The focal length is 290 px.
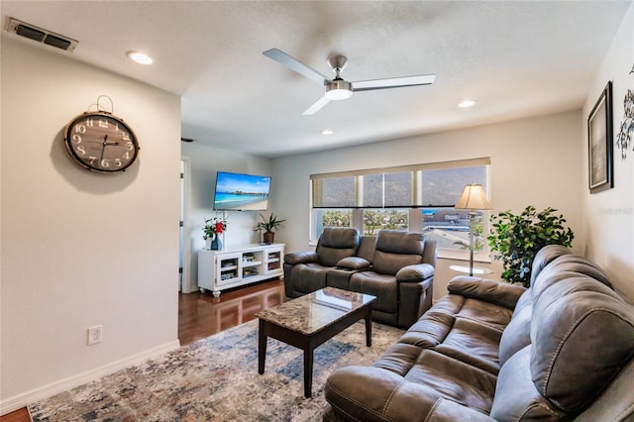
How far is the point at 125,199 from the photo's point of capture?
2.32 meters

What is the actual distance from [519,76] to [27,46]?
3.55 meters

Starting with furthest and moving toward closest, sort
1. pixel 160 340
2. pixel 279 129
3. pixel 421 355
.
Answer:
pixel 279 129 > pixel 160 340 > pixel 421 355

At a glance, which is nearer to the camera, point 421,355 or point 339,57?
point 421,355

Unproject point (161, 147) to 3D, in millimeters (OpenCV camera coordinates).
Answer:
(-1372, -565, 2555)

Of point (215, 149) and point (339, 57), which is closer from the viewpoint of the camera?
point (339, 57)

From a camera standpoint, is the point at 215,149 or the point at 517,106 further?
the point at 215,149

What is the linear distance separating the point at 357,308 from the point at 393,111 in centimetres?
208

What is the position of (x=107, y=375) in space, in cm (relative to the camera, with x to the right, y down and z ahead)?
(-159, 125, 219)

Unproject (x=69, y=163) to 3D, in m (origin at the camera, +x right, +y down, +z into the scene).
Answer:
(-1.77, -0.34, 2.07)

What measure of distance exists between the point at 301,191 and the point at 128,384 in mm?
3880

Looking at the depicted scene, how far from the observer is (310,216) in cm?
535

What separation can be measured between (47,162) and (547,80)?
152 inches

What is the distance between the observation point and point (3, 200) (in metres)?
1.81

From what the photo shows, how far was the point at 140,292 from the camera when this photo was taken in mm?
2418

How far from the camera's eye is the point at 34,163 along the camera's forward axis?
6.30 feet

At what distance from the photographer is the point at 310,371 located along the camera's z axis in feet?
6.29

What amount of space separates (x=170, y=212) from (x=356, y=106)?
2069mm

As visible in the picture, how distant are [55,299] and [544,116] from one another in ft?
15.9

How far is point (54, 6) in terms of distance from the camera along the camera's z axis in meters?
1.54

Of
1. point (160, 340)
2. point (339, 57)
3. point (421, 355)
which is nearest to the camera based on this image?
point (421, 355)

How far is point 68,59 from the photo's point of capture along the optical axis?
205cm

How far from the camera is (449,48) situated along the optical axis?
191 cm
